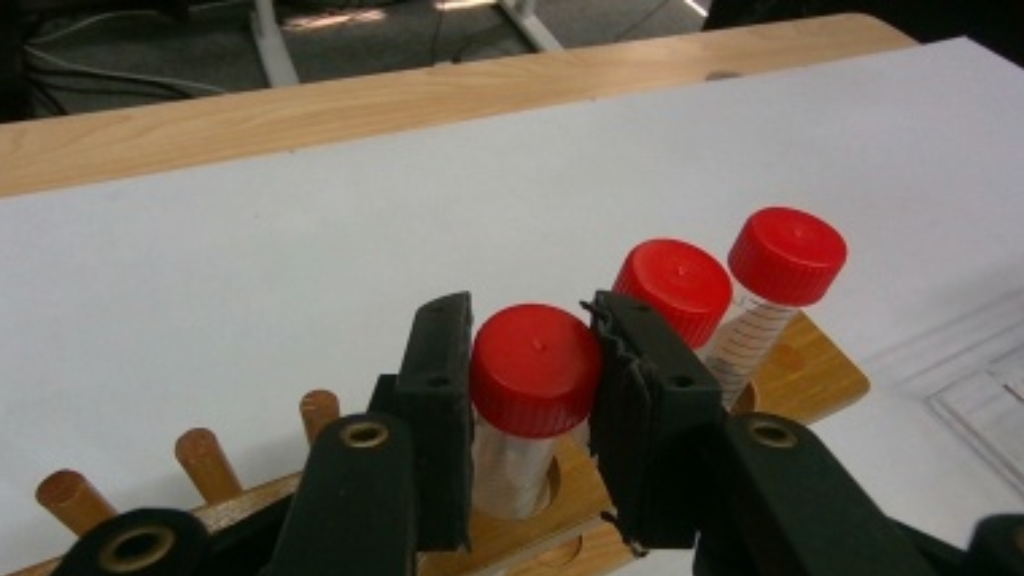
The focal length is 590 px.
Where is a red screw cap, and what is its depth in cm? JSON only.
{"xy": [788, 251], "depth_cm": 11.7}
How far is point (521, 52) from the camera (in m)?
1.649
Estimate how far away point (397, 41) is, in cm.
161.6
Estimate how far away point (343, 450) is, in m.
0.067
